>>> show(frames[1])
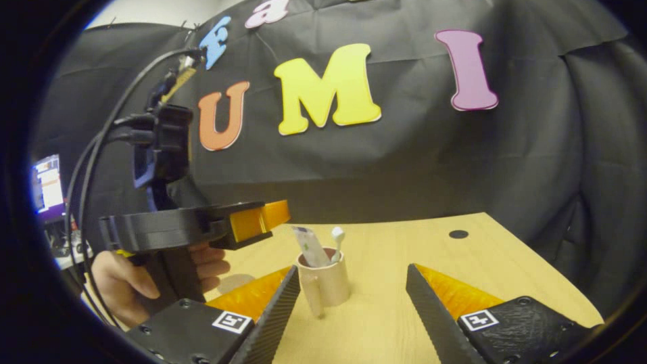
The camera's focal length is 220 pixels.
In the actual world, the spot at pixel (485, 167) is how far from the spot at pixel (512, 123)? 18.2cm.
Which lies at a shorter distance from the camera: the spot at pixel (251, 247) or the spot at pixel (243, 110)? The spot at pixel (251, 247).
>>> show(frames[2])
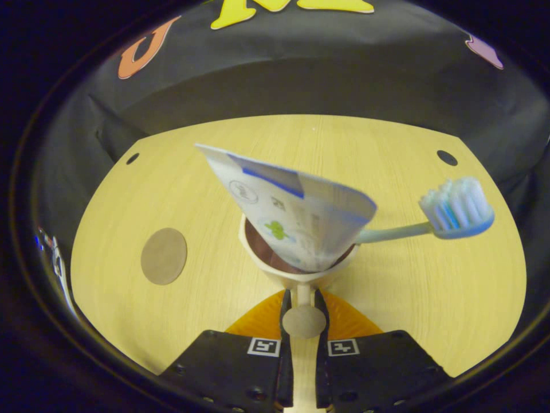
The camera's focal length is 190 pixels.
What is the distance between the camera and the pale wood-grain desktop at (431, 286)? 13.4cm.
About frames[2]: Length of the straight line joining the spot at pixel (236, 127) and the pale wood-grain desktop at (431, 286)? 51.0cm.
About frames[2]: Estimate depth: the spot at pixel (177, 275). 20.2cm.
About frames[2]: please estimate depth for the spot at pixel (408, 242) 17.6cm.
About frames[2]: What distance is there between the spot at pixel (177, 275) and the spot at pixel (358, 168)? 32.0cm.
